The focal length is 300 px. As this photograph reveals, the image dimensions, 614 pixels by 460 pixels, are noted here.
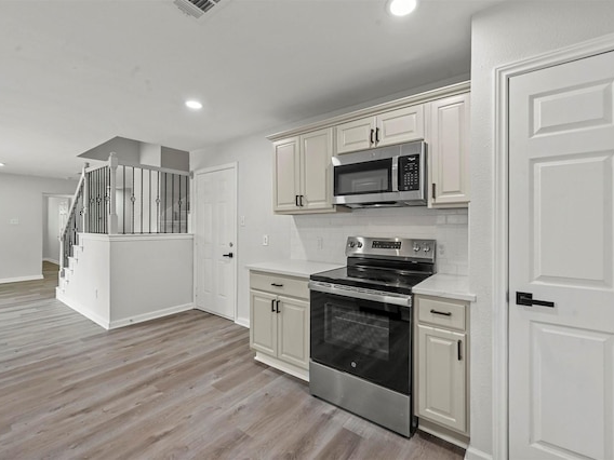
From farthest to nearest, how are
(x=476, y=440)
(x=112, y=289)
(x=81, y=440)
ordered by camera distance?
(x=112, y=289)
(x=81, y=440)
(x=476, y=440)

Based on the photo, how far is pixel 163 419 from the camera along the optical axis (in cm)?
214

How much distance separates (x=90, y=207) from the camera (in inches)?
197

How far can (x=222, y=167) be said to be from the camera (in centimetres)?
431

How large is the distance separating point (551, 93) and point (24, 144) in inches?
244

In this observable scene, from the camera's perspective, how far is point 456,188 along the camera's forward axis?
1996mm

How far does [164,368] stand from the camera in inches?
113

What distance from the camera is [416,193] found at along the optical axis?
214 cm

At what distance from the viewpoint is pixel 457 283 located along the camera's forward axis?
1.99 meters

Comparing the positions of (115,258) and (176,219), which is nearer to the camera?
(115,258)

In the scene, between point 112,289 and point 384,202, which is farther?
point 112,289

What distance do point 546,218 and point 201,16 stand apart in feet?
7.02

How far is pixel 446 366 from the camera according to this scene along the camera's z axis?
1.77 meters

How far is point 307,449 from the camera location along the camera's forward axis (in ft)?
6.01

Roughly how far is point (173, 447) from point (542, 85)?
2856mm

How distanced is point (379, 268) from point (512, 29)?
1.80m

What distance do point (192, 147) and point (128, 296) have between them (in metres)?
2.31

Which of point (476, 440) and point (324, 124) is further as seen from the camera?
point (324, 124)

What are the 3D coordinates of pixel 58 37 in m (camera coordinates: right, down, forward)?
(-1.55, -1.21, 1.96)

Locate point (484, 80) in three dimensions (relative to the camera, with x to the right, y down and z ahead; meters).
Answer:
(0.97, -0.82, 1.63)

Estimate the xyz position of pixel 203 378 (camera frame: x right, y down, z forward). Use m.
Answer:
(-0.90, 1.30, 2.69)

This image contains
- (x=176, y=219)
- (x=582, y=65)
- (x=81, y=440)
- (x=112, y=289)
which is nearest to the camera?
(x=582, y=65)

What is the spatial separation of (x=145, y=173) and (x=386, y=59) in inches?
213
